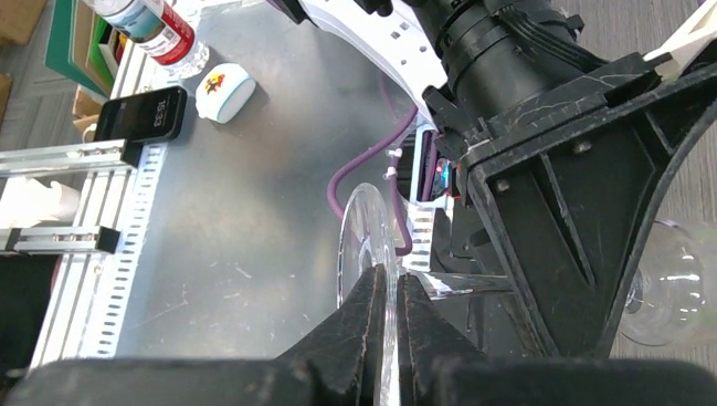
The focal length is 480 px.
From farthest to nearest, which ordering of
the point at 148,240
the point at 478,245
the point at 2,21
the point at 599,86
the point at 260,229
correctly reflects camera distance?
the point at 2,21
the point at 148,240
the point at 260,229
the point at 478,245
the point at 599,86

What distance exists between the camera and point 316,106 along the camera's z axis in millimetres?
576

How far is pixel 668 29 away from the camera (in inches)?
17.62

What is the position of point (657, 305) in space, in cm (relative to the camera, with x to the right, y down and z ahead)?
(11.9, 4.1, 17.8)

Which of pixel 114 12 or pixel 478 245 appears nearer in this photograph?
pixel 478 245

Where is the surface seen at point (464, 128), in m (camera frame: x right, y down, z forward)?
(0.076, -0.052, 0.337)

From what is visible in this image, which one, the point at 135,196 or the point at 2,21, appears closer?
the point at 135,196

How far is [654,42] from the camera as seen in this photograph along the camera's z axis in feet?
1.473

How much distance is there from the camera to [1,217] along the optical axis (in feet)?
2.351

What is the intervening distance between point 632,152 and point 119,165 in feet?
2.090

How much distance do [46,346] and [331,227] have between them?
39.8 cm

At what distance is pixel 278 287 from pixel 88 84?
853mm

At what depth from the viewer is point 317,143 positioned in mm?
557

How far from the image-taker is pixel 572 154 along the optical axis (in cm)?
15.6

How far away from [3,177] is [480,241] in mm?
761

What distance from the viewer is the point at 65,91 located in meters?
2.146

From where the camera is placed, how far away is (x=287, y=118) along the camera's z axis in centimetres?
58.5

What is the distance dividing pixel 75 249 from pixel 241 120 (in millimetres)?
258

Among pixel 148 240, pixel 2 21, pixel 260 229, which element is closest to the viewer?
pixel 260 229

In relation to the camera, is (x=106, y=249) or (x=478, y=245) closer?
(x=478, y=245)

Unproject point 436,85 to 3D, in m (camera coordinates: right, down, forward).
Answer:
(0.060, -0.088, 0.363)

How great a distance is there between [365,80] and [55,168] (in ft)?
1.465

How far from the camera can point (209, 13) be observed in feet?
2.310
